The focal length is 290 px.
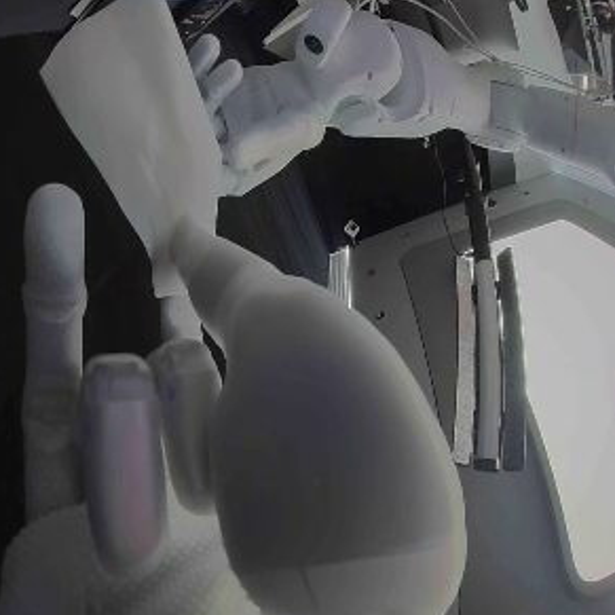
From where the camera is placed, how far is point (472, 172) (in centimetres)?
66.4

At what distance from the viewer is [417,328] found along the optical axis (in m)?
2.122

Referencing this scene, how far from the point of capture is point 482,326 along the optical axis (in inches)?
21.56

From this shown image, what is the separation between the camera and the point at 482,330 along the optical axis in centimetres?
54.4

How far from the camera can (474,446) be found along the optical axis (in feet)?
1.535

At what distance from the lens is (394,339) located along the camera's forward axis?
2.145 meters

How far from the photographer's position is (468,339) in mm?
544

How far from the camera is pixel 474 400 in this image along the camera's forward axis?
1.637 ft
